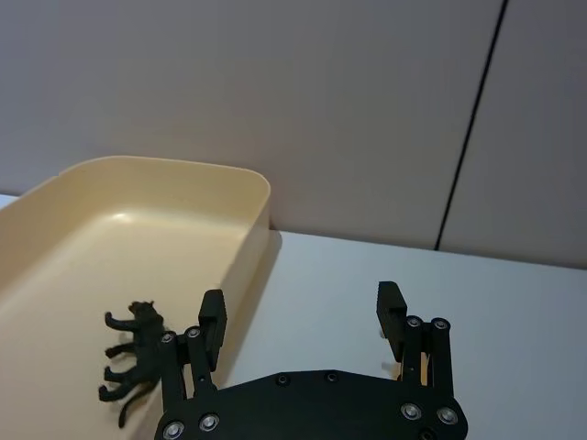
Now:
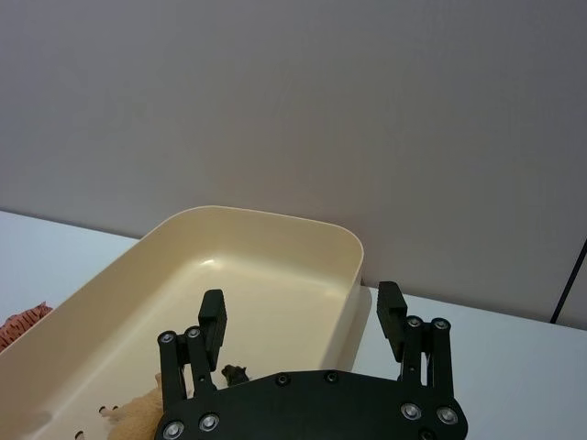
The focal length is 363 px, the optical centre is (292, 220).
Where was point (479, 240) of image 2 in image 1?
[372, 175]
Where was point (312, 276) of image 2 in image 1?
[225, 223]
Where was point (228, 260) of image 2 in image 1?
[139, 214]
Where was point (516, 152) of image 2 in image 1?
[397, 86]
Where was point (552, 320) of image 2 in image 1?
[436, 247]
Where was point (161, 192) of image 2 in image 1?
[62, 145]
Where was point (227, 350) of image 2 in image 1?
[137, 294]
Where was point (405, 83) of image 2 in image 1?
[300, 19]
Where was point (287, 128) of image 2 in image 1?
[191, 67]
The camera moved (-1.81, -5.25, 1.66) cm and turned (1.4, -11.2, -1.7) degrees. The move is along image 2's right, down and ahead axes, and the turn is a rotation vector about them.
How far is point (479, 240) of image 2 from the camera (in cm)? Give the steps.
Same point in image 1: (372, 175)
Lens distortion: small
Without the rotation = (372, 175) rotated by (-1.4, 11.2, 1.7) degrees = (452, 185)
Disparity in y = 185 - 240 = -55 px
Pixels from centre = 185 - 220 = -35 px
Depth = (focal length * move down - pixels from centre * move ahead) / disparity = (363 * (-5.25) - (-35) * 1.66) / (-55) = (-1905.75 - (-58.1)) / (-55) = -1847.65 / (-55) = 33.6 cm
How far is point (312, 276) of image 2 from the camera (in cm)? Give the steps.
Same point in image 1: (225, 223)
Lens distortion: small
Without the rotation = (225, 223) rotated by (-1.4, 11.2, 1.7) degrees = (296, 231)
Disparity in y = 231 - 276 = -45 px
Pixels from centre = 231 - 220 = 11 px
Depth = (focal length * move down - pixels from centre * move ahead) / disparity = (363 * (-5.25) - 11 * 1.66) / (-45) = (-1905.75 - 18.26) / (-45) = -1924.01 / (-45) = 42.8 cm
